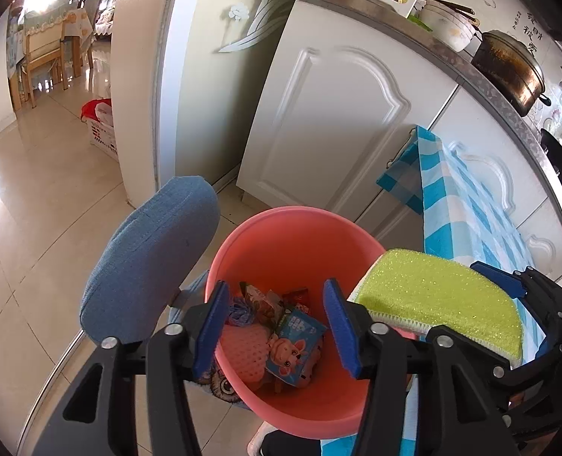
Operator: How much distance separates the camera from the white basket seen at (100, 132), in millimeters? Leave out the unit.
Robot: 745
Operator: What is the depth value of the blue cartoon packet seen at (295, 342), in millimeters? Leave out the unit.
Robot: 304
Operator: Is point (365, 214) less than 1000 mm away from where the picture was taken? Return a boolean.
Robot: True
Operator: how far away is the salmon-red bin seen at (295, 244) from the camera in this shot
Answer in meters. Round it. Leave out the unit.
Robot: 0.27
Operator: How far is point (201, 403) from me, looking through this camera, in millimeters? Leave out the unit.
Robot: 472
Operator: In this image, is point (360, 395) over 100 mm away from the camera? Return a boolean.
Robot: True
